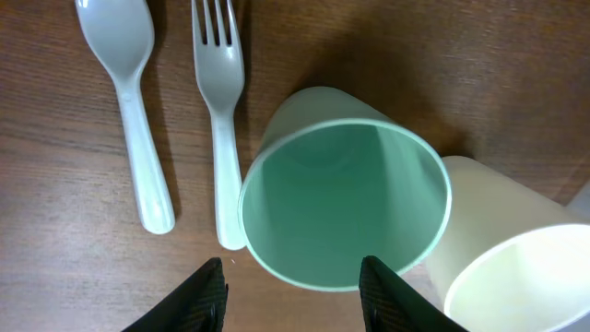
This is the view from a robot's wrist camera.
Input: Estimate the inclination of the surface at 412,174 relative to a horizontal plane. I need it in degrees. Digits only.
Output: 83
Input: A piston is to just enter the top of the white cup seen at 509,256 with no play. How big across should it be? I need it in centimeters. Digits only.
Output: 7
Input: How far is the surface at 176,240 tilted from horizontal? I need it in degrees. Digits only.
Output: 0
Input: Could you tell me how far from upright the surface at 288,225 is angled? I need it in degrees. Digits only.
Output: 6
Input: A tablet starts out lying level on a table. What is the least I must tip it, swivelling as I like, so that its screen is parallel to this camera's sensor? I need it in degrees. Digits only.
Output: 28
